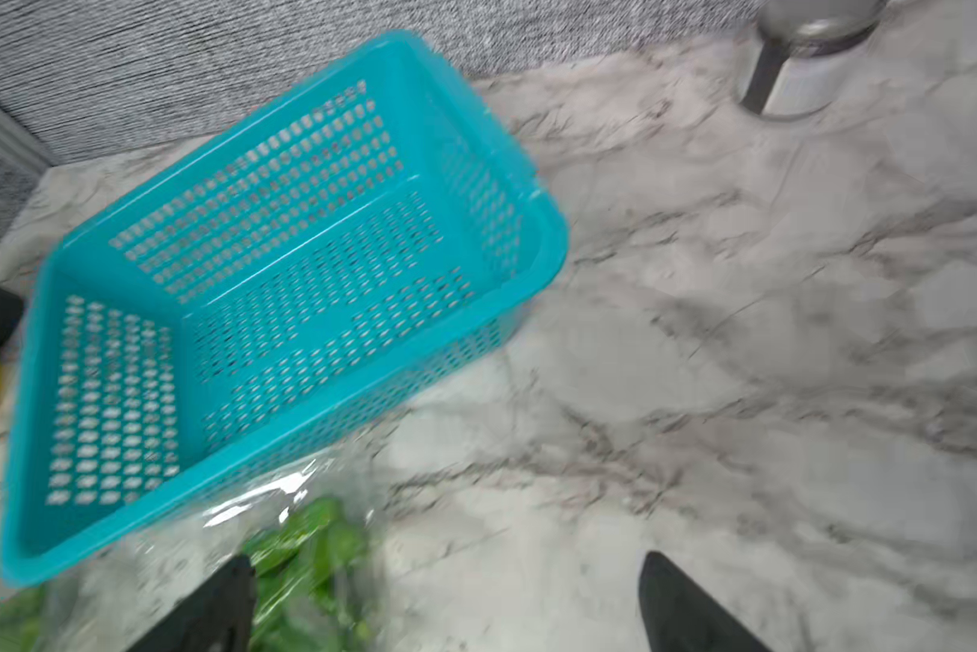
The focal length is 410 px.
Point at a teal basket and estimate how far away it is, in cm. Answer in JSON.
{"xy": [340, 251], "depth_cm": 39.0}
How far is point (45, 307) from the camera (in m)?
0.300
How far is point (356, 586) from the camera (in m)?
0.260
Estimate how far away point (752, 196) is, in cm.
29.2
